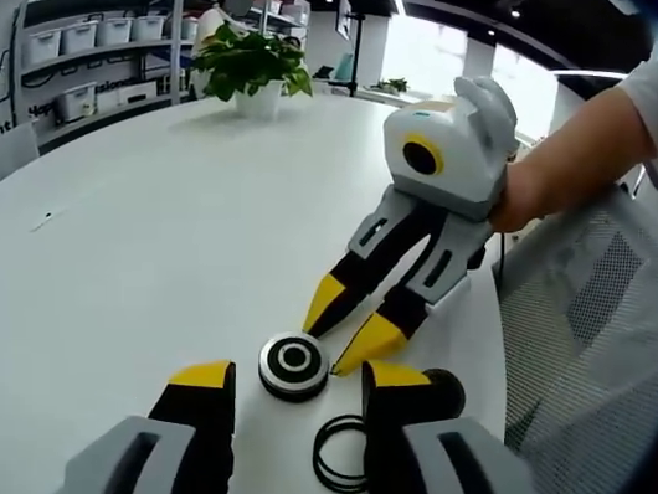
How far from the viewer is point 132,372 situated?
12.4 cm

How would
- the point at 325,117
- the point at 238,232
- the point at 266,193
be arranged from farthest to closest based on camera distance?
the point at 325,117, the point at 266,193, the point at 238,232

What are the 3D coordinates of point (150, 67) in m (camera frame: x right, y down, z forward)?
(-1.760, -1.823, 1.732)

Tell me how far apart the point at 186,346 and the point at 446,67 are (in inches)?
222.11

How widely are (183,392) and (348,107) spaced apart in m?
1.284

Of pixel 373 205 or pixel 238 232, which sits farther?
pixel 373 205

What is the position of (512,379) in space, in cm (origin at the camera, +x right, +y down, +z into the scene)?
(17.2, 12.1, 17.7)

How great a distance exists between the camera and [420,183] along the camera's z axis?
15.7cm

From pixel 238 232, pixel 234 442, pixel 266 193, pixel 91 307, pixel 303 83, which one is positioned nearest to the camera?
pixel 234 442

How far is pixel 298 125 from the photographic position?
0.673 metres

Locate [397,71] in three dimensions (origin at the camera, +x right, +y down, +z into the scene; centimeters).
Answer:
(139.3, -337.8, 416.1)

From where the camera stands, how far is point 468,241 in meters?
0.147

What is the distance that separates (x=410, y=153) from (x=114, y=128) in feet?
3.257

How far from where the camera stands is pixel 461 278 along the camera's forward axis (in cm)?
13.9

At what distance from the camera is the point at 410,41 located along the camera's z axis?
3786 mm

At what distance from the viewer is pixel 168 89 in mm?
1911

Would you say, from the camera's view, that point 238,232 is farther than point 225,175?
No

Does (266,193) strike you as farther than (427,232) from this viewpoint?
Yes

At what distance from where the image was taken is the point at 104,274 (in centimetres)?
18.0

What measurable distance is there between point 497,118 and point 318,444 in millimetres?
205

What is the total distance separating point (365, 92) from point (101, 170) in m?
3.211

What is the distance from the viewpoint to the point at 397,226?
18.0cm

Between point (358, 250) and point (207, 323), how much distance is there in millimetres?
121
